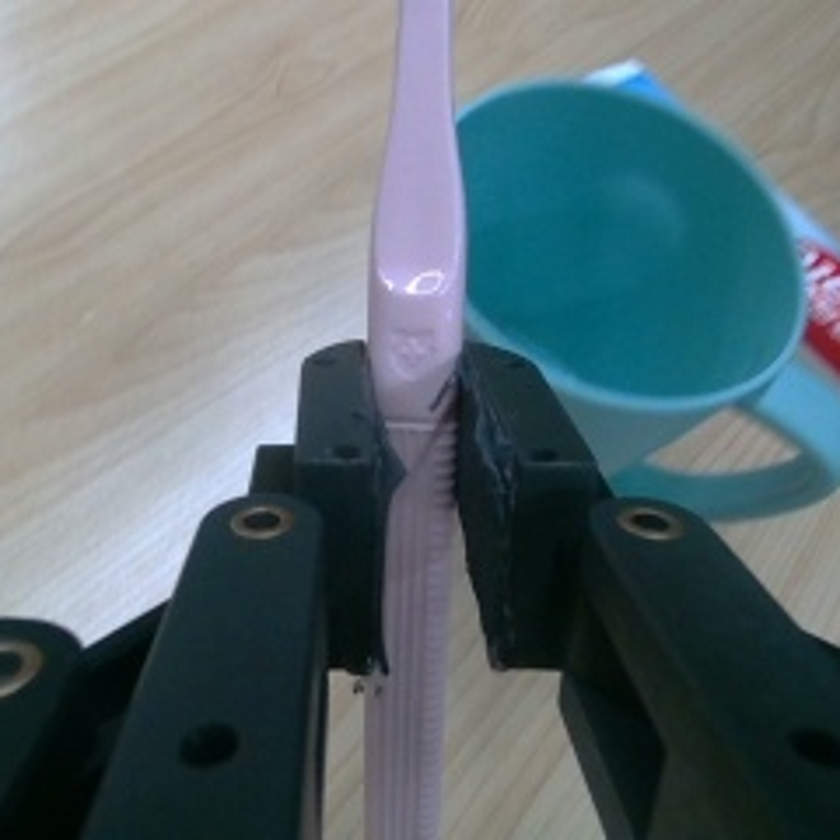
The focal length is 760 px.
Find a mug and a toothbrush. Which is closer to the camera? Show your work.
Mug: pixel (635, 271), depth ~ 21.3 cm
Toothbrush: pixel (418, 253), depth ~ 9.1 cm
Comparison: 9.1 < 21.3
Closer: toothbrush
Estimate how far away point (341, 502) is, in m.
0.08
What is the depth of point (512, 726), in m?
0.21
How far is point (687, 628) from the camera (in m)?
0.06
